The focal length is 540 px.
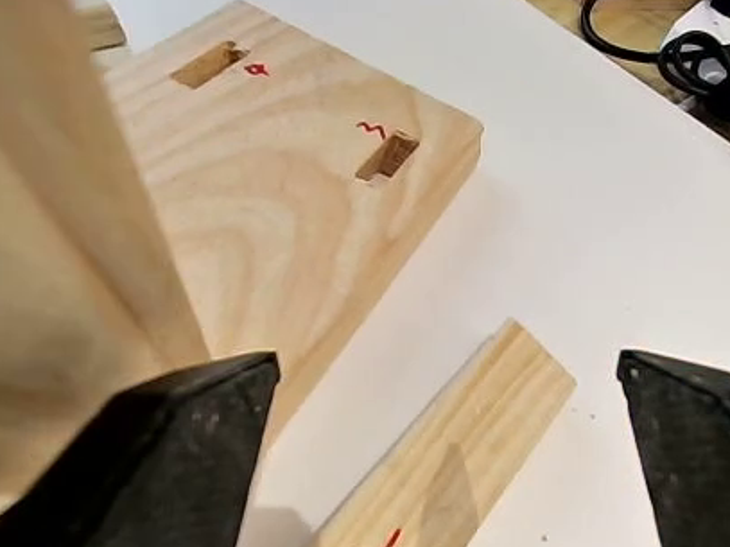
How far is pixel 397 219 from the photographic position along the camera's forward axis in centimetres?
20.6

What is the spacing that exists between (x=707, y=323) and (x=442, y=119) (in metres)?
0.151

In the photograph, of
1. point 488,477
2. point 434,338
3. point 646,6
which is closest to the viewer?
point 488,477

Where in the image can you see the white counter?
(648, 208)

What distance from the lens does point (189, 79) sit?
24.1 cm

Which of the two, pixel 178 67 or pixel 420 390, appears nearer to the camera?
pixel 420 390

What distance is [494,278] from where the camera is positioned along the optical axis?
23.2 centimetres

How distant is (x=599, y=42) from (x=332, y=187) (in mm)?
258

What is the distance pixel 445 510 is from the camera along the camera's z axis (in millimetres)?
164

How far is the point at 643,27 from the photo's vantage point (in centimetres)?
38.8

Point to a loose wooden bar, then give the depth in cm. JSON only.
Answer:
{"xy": [413, 497], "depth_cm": 16.6}

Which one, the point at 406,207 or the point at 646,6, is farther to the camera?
the point at 646,6

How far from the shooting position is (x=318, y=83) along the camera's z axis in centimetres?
24.6

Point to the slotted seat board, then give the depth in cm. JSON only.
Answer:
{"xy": [298, 182], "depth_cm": 21.2}

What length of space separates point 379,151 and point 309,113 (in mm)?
33

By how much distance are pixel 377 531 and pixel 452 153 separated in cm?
15.0

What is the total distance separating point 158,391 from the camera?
7.5 cm

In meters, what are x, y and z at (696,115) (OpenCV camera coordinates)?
(0.210, -0.101, 0.331)

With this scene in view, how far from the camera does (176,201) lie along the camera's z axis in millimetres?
203

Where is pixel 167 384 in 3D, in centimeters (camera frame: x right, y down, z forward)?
(-2.6, 1.5, 7.8)
